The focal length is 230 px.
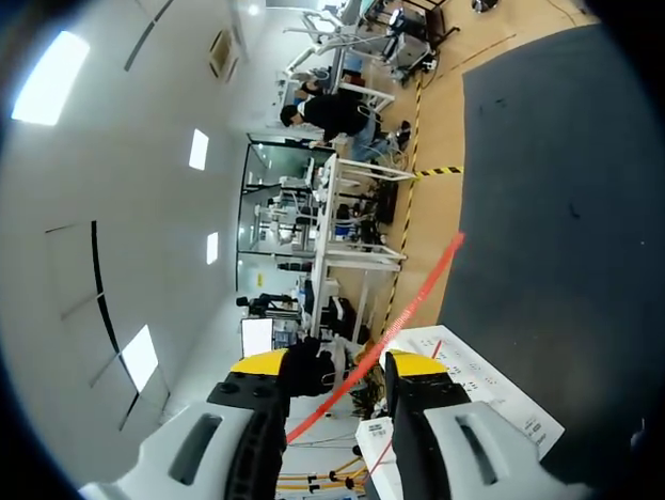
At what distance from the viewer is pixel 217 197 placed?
13.415ft

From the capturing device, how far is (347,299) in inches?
138.59

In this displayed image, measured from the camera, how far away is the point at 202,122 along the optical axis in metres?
2.642

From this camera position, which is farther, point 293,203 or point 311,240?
point 311,240

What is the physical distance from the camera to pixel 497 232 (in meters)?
0.240

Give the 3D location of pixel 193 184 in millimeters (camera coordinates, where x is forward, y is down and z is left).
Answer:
(2956, -1041, 2187)

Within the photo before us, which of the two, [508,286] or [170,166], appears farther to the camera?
[170,166]

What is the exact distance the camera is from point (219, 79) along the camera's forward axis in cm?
258.8

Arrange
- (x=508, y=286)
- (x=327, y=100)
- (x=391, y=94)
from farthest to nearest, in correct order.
(x=391, y=94)
(x=327, y=100)
(x=508, y=286)

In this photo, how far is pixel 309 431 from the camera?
2013 millimetres

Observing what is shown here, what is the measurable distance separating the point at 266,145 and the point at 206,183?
2344 millimetres

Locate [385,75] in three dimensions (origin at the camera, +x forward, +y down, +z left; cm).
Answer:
(240.6, -246.8, -72.7)

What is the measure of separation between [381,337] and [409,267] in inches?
32.91

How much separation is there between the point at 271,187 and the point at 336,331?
2.138m

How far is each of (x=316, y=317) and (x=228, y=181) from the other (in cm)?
420.9

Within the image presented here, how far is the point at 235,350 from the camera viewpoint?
3.380 metres

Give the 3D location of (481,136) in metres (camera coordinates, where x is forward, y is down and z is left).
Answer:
(0.258, -0.178, -0.228)

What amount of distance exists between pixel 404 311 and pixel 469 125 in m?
1.760

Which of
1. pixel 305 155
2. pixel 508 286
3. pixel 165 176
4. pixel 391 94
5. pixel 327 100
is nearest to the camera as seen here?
pixel 508 286

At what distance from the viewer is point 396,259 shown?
2021 millimetres

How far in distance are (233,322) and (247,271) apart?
5.054 ft

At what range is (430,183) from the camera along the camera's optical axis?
1585 mm

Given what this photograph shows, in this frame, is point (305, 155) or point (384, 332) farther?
point (305, 155)
